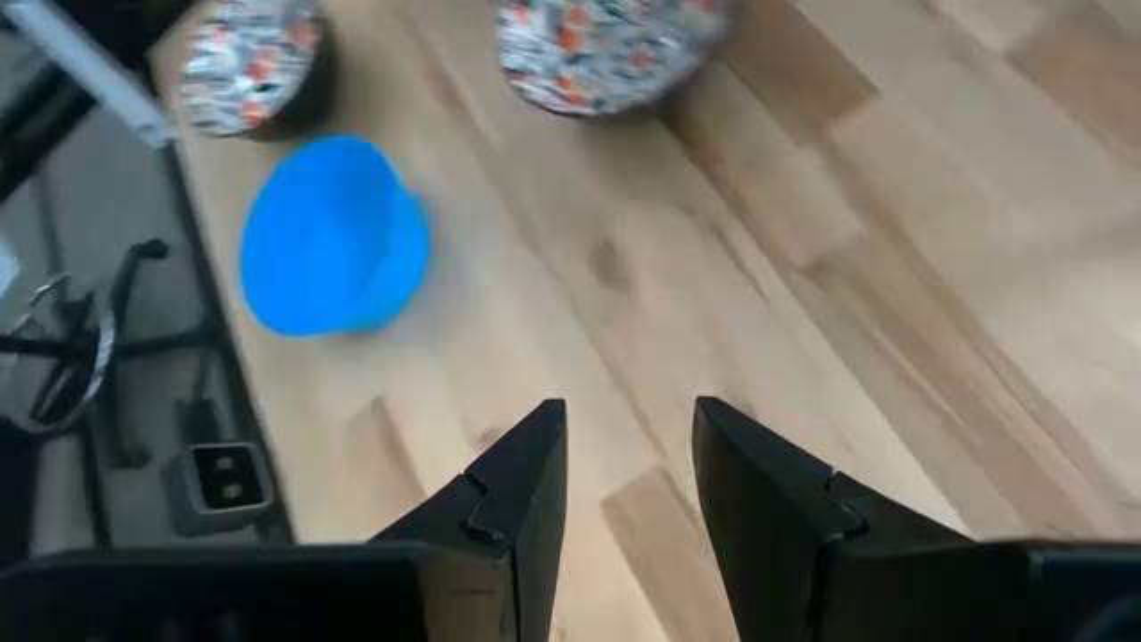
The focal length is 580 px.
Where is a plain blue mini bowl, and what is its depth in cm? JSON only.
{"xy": [334, 239], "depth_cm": 38.3}
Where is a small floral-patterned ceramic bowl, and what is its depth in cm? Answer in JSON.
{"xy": [259, 70], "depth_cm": 42.0}
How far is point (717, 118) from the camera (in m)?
0.299
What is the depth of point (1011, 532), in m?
0.219
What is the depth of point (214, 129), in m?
0.380
